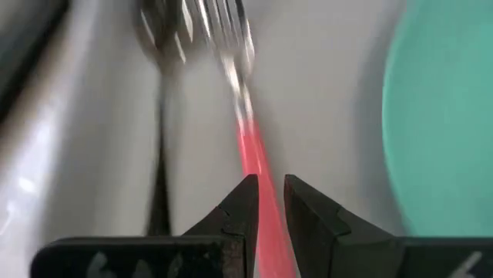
the pink handle distance from lens (centimetres): 14
horizontal and vertical gripper correction for the pink handle (centimetres; positive means right and up): +0, -5
